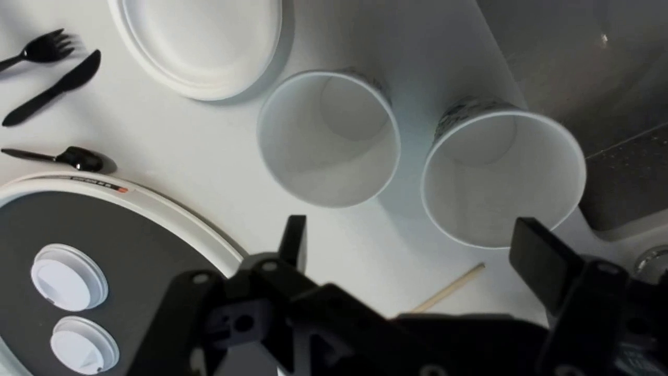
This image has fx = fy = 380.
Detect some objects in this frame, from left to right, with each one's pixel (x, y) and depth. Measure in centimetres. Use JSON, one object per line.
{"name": "black plastic fork", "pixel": [52, 47], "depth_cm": 36.1}
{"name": "white cup lid", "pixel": [63, 274], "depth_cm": 43.9}
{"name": "black plastic knife", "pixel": [80, 75], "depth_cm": 37.0}
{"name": "white cup lid", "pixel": [81, 344], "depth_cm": 48.4}
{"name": "black plastic spoon", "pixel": [82, 159], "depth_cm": 39.9}
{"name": "round gray tray", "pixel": [139, 258], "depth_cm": 43.0}
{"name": "white plate", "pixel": [200, 49], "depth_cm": 33.7}
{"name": "white paper cup", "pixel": [329, 139], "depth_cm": 33.1}
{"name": "wooden stir stick", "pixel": [472, 274], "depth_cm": 38.3}
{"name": "white paper cup", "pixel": [491, 163], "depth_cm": 33.0}

